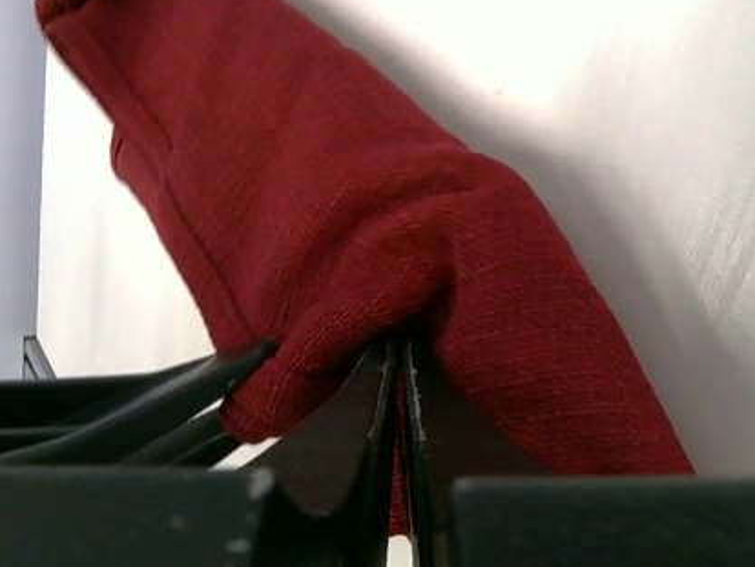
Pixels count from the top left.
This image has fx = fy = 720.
Left or right of the claw is the dark red napkin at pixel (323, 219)? -> Left, I think.
How far must I push the gripper forward so the fingertips line up with the dark red napkin? -> 24 millimeters.
